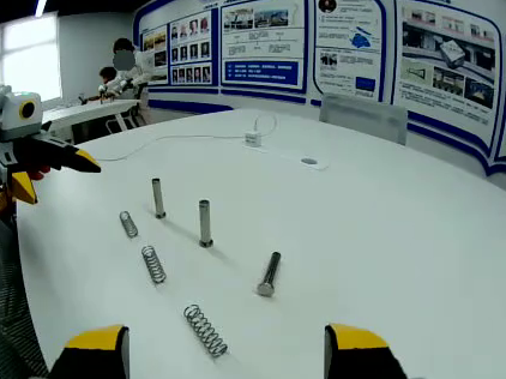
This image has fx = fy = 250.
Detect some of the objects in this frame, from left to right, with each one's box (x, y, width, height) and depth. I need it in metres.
metal spring: [119, 211, 19, 28], 0.337 m
metal spring: [141, 246, 26, 38], 0.260 m
information board: [141, 25, 27, 60], 3.368 m
metal bolt: [152, 179, 13, 39], 0.359 m
information board: [170, 11, 42, 74], 2.818 m
metal spring: [183, 305, 45, 54], 0.180 m
metal bolt: [199, 200, 14, 47], 0.303 m
white power strip: [245, 143, 85, 29], 0.586 m
metal bolt: [257, 252, 24, 44], 0.235 m
gray mesh chair: [319, 94, 89, 51], 0.936 m

